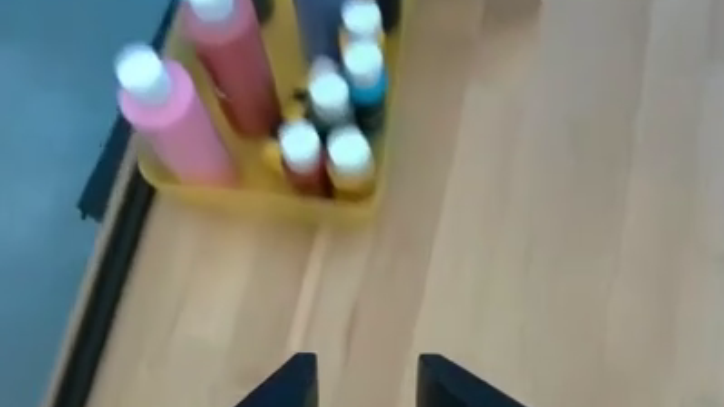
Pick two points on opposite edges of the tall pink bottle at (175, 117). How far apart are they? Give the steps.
True size ≈ 4.3 cm
Edge pixels: (142, 134), (202, 104)
Size in the image = √((202 - 142)² + (134 - 104)²) = 67 px
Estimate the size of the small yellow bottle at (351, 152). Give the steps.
True size ≈ 5.3 cm
Edge pixels: (351, 126), (351, 198)
Size in the image = 198 - 126 = 72 px
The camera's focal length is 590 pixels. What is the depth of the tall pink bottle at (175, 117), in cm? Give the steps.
Depth = focal length × true size / size in the image = 590 × 4.3 / 67 = 37.9 cm
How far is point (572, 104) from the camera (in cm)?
49.0
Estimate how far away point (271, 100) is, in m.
0.468
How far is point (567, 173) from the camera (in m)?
0.476
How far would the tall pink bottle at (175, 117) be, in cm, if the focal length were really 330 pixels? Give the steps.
Depth = focal length × true size / size in the image = 330 × 4.3 / 67 = 21.2 cm
